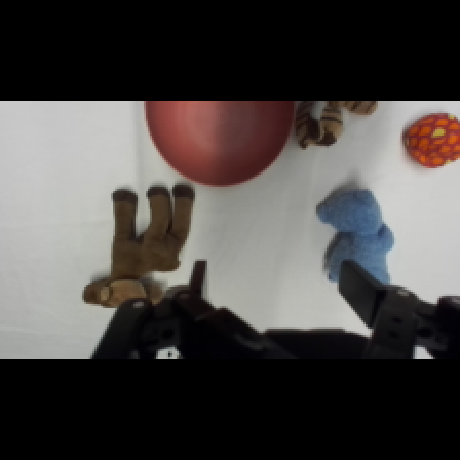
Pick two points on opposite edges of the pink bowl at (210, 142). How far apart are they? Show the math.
True size ≈ 16.1 cm
Edge pixels: (157, 143), (284, 143)
Size in the image = 284 - 157 = 127 px
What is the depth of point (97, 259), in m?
0.429
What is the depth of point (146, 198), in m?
0.392
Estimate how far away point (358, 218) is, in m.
0.336
